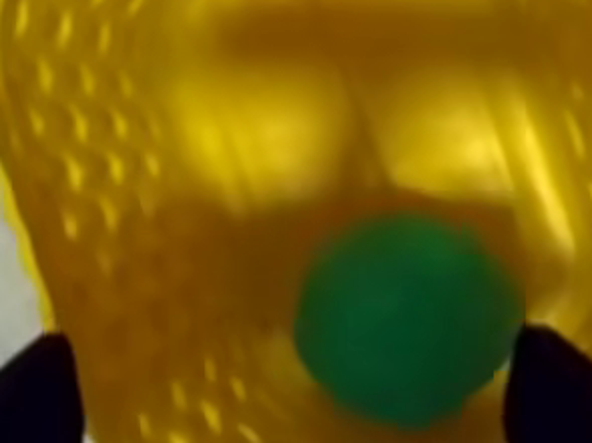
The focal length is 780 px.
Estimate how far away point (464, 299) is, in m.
0.22
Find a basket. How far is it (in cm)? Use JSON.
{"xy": [129, 67], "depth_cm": 26.1}
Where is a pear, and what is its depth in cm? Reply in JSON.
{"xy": [404, 317], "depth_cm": 21.8}
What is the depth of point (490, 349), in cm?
22.8
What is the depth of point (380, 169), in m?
0.28
